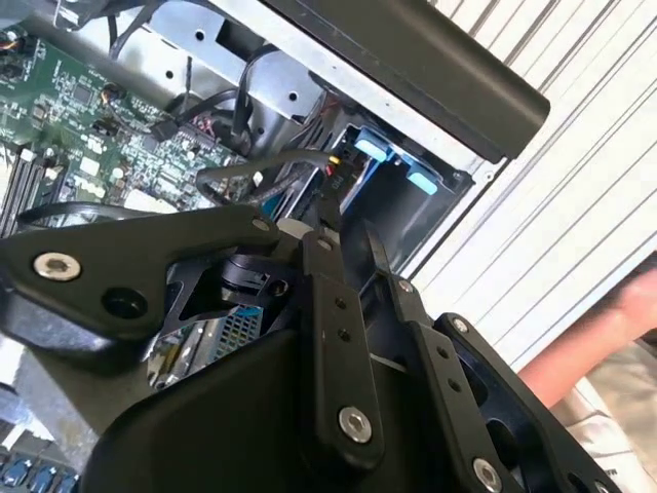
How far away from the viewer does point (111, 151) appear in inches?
13.12

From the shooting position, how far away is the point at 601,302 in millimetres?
580

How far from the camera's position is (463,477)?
0.064m

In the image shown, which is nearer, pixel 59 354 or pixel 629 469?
pixel 59 354

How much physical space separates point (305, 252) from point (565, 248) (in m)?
0.380

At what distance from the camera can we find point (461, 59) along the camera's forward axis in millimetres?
173

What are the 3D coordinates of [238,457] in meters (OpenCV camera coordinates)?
(-0.013, 0.031, 0.058)

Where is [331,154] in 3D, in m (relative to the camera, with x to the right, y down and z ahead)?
(0.002, -0.045, 0.203)

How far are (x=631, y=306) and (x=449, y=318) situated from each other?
0.591m

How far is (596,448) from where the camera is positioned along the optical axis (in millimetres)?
616

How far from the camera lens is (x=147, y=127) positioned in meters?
0.326

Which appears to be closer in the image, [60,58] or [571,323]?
[60,58]

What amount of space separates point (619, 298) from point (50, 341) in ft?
2.238

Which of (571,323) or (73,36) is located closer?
(73,36)

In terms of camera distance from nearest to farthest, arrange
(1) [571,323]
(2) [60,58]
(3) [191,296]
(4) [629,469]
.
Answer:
(3) [191,296] → (2) [60,58] → (1) [571,323] → (4) [629,469]

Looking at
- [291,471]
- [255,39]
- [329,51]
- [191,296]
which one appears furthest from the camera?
[255,39]

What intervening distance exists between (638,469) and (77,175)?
32.46 inches

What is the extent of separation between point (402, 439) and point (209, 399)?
0.035 metres

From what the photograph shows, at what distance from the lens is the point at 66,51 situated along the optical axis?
30.9 centimetres

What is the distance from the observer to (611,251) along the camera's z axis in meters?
0.407

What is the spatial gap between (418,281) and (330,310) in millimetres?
347

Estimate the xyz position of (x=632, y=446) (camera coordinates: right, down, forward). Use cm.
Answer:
(47.7, 31.4, 62.9)

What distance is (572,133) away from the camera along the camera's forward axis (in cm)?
35.2
